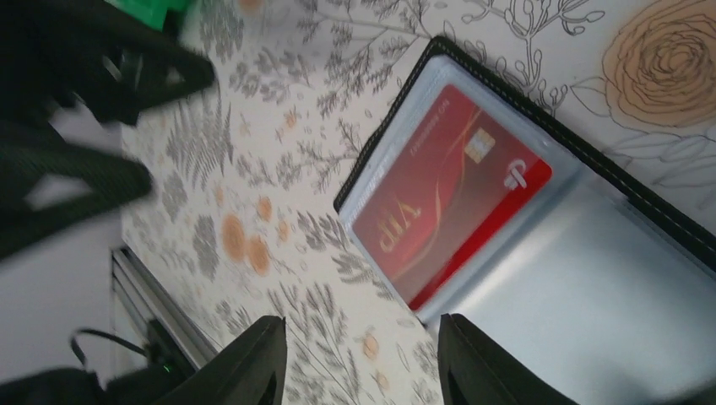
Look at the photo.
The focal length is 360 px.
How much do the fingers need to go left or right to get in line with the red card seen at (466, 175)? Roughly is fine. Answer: right by 4 centimeters
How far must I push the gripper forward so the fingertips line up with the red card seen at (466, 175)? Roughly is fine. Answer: 6 centimeters
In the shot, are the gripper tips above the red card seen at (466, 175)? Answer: no
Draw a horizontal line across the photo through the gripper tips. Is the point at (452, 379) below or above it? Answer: below
